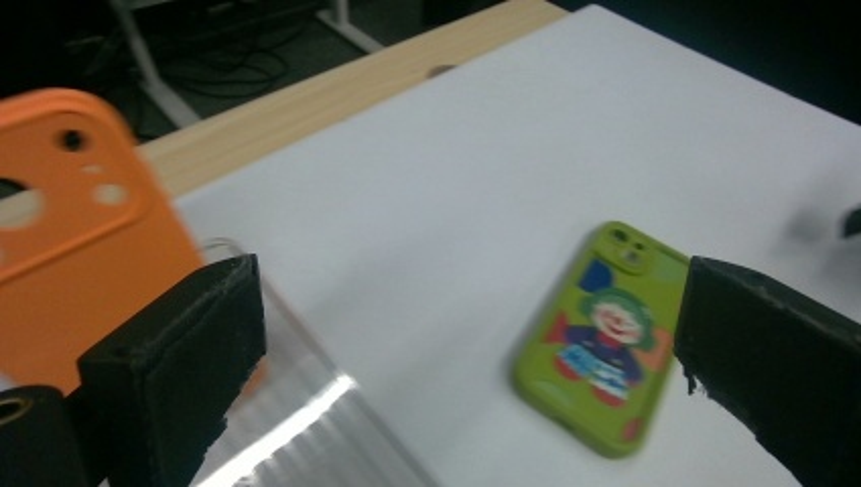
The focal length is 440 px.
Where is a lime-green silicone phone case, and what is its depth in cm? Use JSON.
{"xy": [593, 362], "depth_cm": 24.7}
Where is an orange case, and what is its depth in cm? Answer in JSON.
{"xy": [102, 250], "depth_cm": 14.8}
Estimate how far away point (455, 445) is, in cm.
22.4
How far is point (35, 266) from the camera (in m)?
0.139
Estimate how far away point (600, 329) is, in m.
0.260
